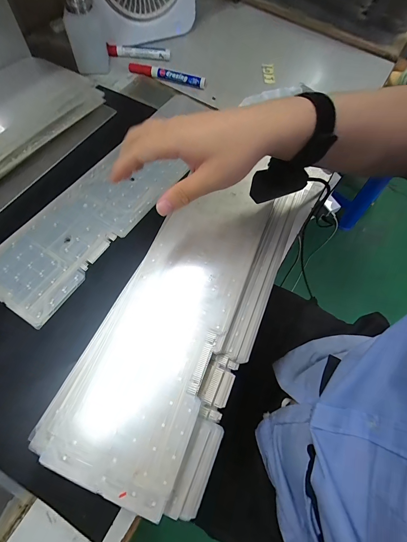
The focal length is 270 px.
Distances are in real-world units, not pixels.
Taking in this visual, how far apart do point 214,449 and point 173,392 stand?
0.227ft

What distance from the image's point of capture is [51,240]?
33.8cm

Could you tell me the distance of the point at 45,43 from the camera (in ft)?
1.789

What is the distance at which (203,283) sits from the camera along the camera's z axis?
29.7cm

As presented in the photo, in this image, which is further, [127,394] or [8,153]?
[8,153]

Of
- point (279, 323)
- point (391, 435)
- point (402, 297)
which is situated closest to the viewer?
point (391, 435)

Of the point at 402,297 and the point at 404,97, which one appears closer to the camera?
the point at 404,97

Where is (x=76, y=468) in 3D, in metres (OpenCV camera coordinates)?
(-0.107, 0.166, 0.227)

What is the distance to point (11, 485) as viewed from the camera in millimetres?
236

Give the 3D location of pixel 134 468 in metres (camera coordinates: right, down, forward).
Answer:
(-0.057, 0.165, 0.225)

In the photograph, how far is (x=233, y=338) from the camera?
0.288 metres

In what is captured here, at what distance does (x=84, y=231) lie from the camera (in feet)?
1.140

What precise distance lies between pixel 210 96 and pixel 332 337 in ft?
1.602

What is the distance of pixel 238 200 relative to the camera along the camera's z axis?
13.87 inches

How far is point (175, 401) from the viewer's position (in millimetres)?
245

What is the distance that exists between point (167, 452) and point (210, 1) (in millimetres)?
925

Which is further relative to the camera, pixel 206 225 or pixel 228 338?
pixel 206 225

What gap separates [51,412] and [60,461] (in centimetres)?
4.2

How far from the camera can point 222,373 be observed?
27.7 cm

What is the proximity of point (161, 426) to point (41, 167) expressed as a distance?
1.353 ft

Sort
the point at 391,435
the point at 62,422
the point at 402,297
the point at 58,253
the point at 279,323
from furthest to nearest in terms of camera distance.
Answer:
the point at 402,297, the point at 279,323, the point at 58,253, the point at 391,435, the point at 62,422

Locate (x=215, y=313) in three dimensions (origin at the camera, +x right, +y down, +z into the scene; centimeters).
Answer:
(1.3, 4.5, 28.3)

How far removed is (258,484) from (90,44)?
2.469 ft
